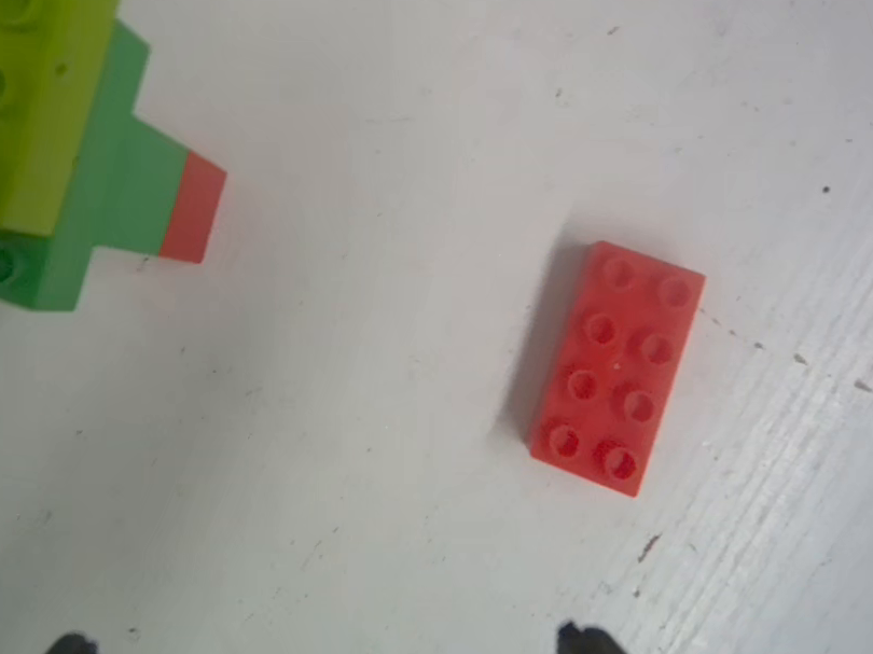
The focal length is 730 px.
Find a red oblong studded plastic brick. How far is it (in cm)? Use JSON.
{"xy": [639, 297], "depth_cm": 21.3}
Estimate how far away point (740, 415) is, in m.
0.224
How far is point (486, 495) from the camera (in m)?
0.234
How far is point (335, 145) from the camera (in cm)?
24.8
